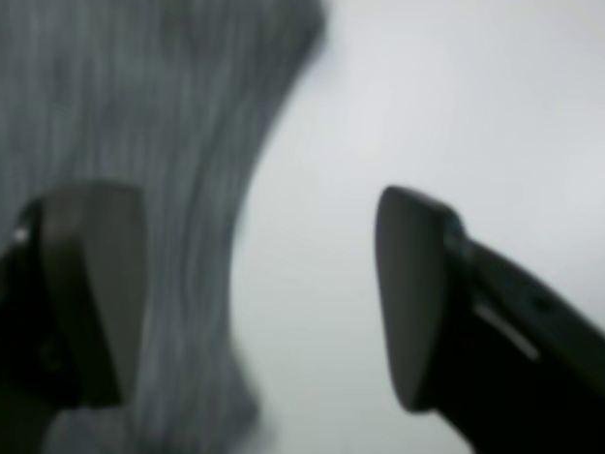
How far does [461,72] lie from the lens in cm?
22.7

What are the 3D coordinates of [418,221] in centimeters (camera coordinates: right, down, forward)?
(1.9, -0.1, 9.0)

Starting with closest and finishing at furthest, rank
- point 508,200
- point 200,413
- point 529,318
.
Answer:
point 529,318 < point 200,413 < point 508,200

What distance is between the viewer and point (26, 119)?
17.5 centimetres

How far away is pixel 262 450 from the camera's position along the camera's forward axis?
171mm

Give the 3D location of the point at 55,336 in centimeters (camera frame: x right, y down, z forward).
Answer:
(-3.8, 1.7, 7.8)

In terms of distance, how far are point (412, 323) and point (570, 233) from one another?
0.525 feet

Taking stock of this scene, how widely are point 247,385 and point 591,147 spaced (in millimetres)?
176

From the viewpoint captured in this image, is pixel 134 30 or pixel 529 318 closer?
pixel 529 318

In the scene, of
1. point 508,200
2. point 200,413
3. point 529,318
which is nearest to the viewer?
point 529,318

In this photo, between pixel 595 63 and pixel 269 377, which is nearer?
pixel 269 377

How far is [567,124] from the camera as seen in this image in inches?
9.32

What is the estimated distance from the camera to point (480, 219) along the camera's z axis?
0.21m

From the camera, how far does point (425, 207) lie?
88mm

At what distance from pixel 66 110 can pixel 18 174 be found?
27 millimetres

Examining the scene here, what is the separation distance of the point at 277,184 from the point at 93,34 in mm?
84

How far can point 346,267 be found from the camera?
19.5 cm

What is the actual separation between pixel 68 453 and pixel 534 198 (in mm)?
197

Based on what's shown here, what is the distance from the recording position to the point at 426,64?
223mm

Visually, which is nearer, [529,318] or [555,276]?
[529,318]

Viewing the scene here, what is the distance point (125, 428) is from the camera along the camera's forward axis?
0.527 feet

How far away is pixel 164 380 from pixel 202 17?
132 millimetres

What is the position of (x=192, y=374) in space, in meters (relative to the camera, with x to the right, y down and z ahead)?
(-0.037, 0.049, 0.170)
